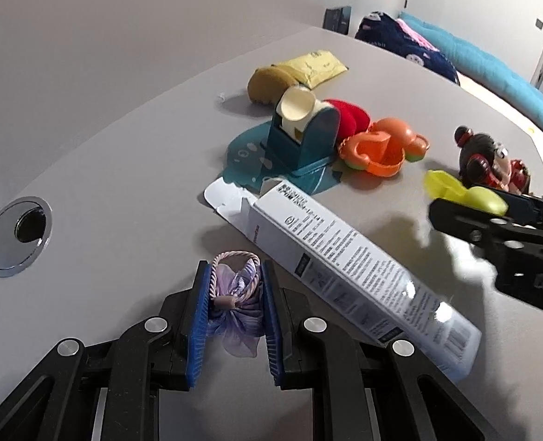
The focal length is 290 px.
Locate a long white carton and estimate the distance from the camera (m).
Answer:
(356,269), 0.128 m

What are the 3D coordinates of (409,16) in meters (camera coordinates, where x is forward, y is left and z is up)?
(1.597, -1.115, 1.522)

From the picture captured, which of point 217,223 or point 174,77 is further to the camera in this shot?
point 174,77

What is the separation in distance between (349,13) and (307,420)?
2.641 feet

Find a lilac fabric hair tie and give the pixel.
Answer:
[236, 304]

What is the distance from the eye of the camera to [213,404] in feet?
0.350

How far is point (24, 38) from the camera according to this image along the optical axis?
0.330 feet

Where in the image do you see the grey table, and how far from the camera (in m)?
(125,171), 0.181 m

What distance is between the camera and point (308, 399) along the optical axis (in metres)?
0.113

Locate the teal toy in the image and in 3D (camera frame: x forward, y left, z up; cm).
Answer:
(300, 139), at (18.0, -2.0, 5.2)

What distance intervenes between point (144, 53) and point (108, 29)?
0.047m

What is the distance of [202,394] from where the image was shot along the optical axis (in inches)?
4.28

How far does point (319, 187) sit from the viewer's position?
194mm

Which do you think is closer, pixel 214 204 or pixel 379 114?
pixel 214 204

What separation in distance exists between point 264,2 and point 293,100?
0.248 m

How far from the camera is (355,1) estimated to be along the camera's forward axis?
0.615 metres

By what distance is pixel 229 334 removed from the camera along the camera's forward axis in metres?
0.106

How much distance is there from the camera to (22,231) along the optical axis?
5.37 inches

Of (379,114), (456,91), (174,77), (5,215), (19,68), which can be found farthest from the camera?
(456,91)

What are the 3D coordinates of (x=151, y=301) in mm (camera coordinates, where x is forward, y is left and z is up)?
(131, 59, -42)

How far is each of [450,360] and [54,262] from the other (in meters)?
0.216
